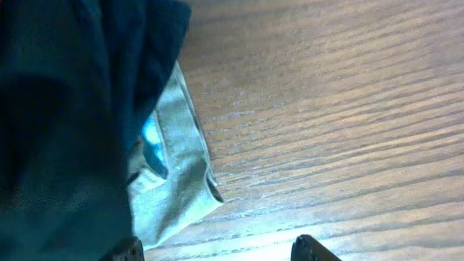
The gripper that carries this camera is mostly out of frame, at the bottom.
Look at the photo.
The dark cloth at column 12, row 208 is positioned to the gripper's left.
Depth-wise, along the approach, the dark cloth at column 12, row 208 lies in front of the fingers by 1in.
